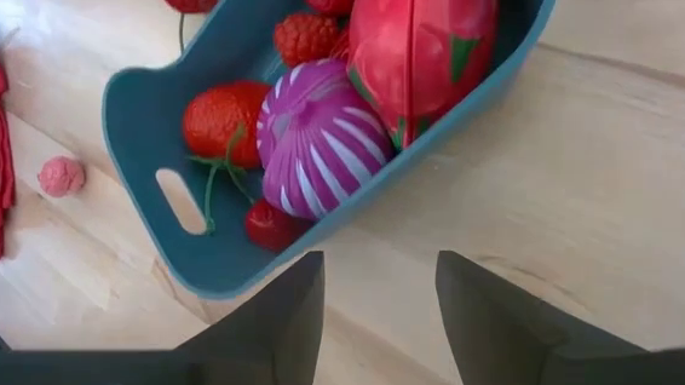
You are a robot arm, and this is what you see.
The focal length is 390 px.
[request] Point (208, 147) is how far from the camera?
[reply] Somewhere near 6.7 in.
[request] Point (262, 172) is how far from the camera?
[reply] Somewhere near 7.0 in.
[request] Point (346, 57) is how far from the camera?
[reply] Somewhere near 5.9 in.
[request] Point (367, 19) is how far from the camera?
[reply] Somewhere near 4.6 in.
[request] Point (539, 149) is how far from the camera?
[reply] Somewhere near 5.4 in.
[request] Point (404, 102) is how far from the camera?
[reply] Somewhere near 4.6 in.
